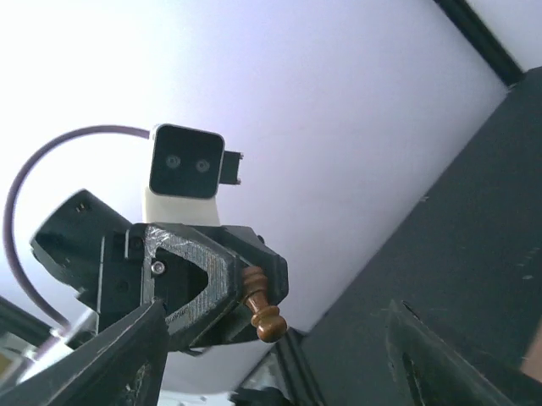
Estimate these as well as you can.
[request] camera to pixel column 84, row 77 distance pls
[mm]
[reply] In this image, the depth of pixel column 84, row 77 is roughly 601 millimeters.
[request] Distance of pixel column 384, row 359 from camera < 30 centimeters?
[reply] Nope.
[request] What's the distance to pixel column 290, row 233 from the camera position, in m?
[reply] Pixel column 290, row 233 has a depth from the camera of 0.705 meters.
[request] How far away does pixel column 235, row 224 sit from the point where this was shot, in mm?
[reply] From the viewpoint of this photo, pixel column 235, row 224 is 685 millimeters away.
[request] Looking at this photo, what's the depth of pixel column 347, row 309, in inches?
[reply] Seen from the camera, pixel column 347, row 309 lies at a depth of 23.9 inches.
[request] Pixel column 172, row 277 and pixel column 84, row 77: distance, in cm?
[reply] A string stretched from pixel column 172, row 277 to pixel column 84, row 77 would measure 58.5 centimeters.
